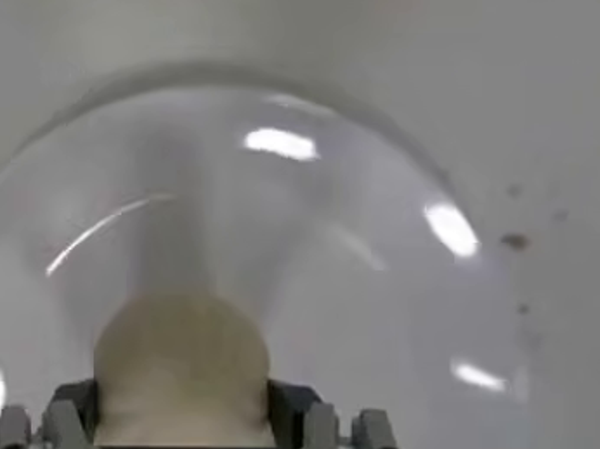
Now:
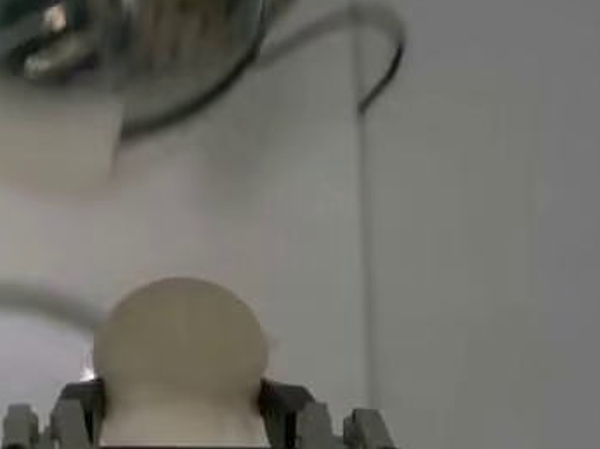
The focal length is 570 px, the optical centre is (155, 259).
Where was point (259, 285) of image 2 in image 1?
[523, 67]
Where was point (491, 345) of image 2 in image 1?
out of view
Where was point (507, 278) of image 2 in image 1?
out of view
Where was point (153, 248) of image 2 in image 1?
[375, 17]
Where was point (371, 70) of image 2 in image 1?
out of view
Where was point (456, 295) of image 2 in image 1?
out of view
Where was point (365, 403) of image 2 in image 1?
out of view
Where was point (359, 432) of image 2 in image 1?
on the gripper
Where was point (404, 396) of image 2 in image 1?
out of view
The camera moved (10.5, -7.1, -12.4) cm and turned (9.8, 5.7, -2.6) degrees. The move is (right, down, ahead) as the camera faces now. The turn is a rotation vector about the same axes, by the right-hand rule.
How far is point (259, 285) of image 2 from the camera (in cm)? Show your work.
Same point in image 1: (523, 67)
Lens distortion: small
Corrected for the turn = (523, 67) rotated by (-9.8, -5.7, 2.6) degrees = (441, 192)
Parallax in x = 441 - 259 = 182 px
Pixels from centre = 441 - 155 = 286 px
Depth = (focal length * move right - pixels from centre * move ahead) / parallax = (570 * 10.5 - 286 * (-12.4)) / 182 = (5985 - (-3546.4)) / 182 = 9531.4 / 182 = 52.4 cm
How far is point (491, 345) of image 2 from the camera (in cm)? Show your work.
Same point in image 1: out of view, so can't triangulate
Depth by eye ~ 52.5 cm
